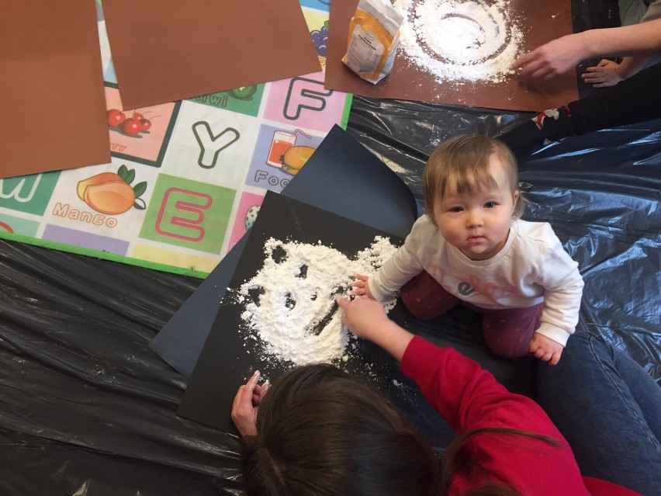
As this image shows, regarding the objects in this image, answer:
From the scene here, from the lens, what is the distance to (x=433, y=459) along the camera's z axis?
52 centimetres

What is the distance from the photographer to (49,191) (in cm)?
95

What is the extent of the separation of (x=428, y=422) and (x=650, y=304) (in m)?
0.50

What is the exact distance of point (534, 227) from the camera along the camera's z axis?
0.66 m

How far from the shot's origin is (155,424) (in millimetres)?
808

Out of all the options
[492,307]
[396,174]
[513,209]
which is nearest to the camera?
[513,209]

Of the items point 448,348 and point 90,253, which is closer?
point 448,348

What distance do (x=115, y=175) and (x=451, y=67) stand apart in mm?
789

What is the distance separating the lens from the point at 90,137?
985 mm

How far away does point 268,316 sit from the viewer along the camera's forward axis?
86cm

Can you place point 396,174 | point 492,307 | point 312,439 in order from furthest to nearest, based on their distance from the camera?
point 396,174 → point 492,307 → point 312,439

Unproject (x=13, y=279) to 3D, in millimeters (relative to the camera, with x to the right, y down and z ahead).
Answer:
(-594, 58, 869)

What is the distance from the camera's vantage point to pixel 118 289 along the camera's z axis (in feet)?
2.91

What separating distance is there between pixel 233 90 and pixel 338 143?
0.88 feet

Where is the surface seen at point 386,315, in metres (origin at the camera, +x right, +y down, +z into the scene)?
(0.11, 0.13, 0.87)

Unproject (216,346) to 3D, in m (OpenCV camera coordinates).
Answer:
(-0.21, 0.18, 0.85)

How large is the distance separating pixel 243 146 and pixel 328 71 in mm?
272

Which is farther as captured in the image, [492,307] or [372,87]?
[372,87]

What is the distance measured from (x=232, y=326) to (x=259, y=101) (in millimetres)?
506

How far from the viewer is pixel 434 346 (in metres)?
0.74

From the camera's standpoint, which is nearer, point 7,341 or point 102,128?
point 7,341

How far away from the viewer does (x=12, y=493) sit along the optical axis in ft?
2.46

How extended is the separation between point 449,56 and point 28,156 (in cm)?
95
